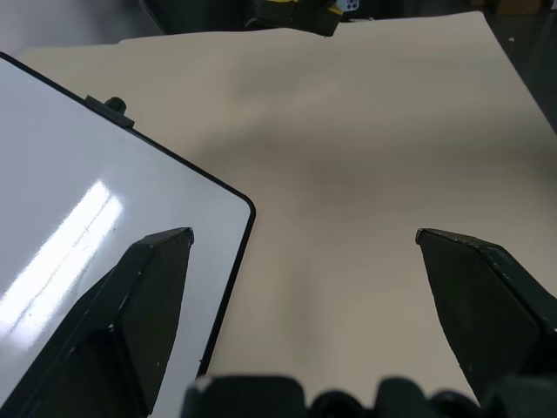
Prompt: Is the surface at (161, 335) nearer the camera than the surface at (426, 246) is?
Response: Yes.

Prompt: Depth to the surface at (140, 271), please. Use a full sentence.
Response: From where the picture was taken, the surface at (140, 271) is about 2.7 inches away.

Prompt: Looking at this photo, is the surface at (75, 112) or the surface at (479, 265) farther from where the picture was taken? Use a full sentence.
Response: For the surface at (75, 112) versus the surface at (479, 265), the deeper object is the surface at (75, 112).

Prompt: Is the surface at (520, 300) at less than 1.2 inches from the camera?
Response: No.

Prompt: How far from the camera would you say the surface at (222, 186) is? Use a full sentence.
Response: The distance from the camera to the surface at (222, 186) is 11.3 inches.

